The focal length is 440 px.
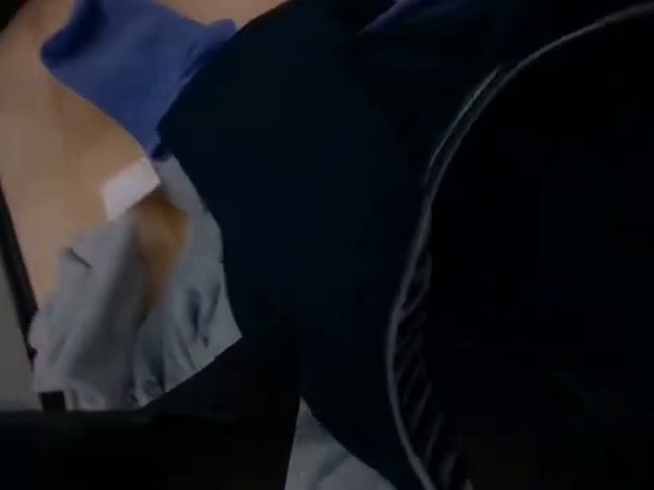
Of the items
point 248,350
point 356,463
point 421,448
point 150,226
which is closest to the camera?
point 248,350

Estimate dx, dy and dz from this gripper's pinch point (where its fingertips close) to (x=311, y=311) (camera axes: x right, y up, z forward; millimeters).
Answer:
(-15, -2, 33)

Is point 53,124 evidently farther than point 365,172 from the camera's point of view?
Yes

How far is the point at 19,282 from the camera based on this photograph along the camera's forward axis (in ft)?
0.99

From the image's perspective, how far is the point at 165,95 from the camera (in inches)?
9.86

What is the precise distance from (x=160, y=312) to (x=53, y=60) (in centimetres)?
19.0

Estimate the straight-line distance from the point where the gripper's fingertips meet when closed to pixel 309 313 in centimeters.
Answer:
3.7

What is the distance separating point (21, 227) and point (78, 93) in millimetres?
109

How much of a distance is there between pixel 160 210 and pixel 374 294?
167mm

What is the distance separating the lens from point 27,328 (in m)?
0.29

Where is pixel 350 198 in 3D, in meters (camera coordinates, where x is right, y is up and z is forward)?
(0.008, 0.015, 0.143)

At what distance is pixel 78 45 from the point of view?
11.29 inches

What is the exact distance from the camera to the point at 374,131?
144 millimetres

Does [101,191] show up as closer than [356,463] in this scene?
No

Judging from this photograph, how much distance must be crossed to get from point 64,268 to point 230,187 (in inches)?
4.99

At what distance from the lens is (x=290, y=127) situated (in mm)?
163

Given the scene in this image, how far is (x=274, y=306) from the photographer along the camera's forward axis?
15.5 centimetres

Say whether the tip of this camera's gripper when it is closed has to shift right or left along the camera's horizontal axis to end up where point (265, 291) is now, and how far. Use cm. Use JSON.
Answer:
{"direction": "left", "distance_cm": 3.2}

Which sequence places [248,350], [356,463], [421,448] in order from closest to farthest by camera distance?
[248,350]
[421,448]
[356,463]

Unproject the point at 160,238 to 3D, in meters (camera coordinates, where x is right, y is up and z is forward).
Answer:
(-0.095, 0.003, 0.250)

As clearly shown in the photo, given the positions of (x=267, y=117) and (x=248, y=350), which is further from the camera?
(x=267, y=117)

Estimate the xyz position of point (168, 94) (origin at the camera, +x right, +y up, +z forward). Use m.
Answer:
(-0.090, 0.085, 0.249)

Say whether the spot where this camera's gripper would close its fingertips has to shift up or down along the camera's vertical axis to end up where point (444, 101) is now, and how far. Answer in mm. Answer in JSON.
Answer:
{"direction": "up", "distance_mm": 64}

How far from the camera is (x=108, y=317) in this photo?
0.657 feet

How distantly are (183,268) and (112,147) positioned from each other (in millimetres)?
119

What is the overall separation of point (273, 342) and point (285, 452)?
2.2cm

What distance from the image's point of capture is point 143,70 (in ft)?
0.85
